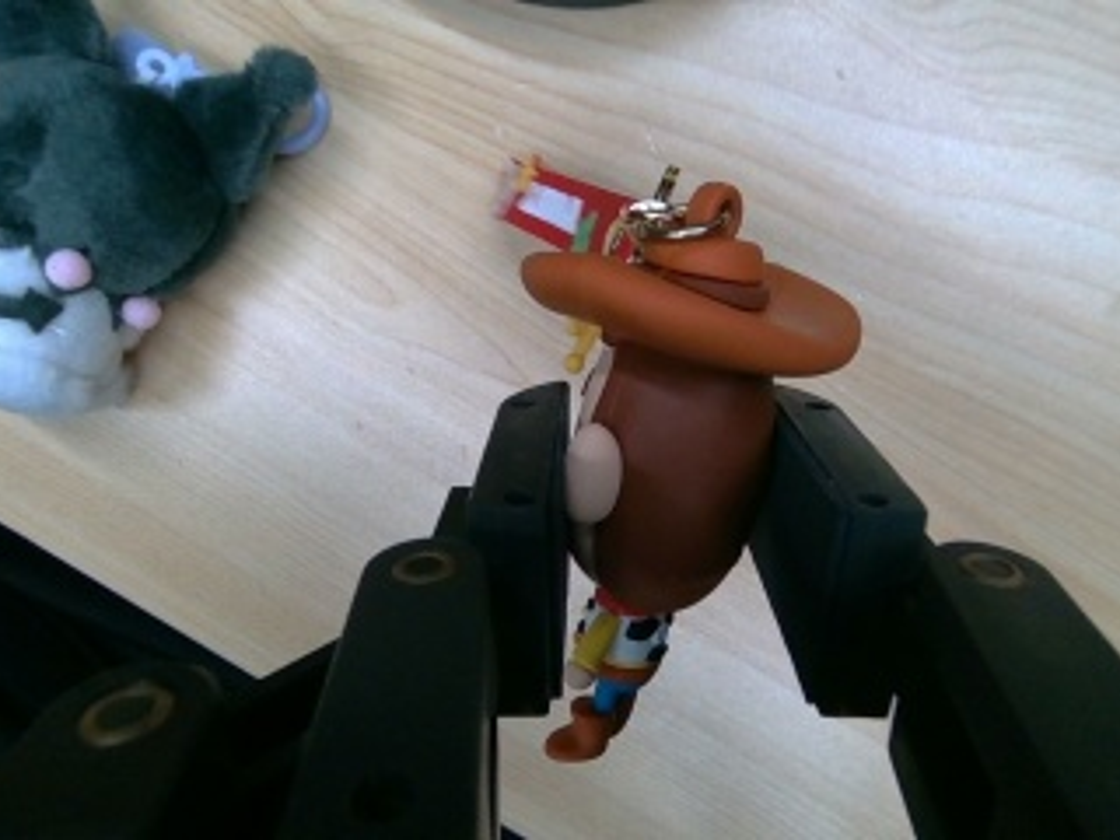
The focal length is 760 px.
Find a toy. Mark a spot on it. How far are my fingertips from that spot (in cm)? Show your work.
Where the fingertips would meet: pixel (660, 464), depth ≈ 11.2 cm
Toy: pixel (110, 166), depth ≈ 19.4 cm
Forward = object depth − fingertip depth = 19.4 − 11.2 = 8.2 cm
Right of the fingertips ≈ -13.5 cm
Down from the fingertips ≈ -7.2 cm
Distance = √(forward² + right² + down²) = √(8.2² + (-13.5)² + (-7.2)²) = 17.4 cm
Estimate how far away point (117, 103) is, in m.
0.196
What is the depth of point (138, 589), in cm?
25.7
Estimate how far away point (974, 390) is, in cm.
22.5
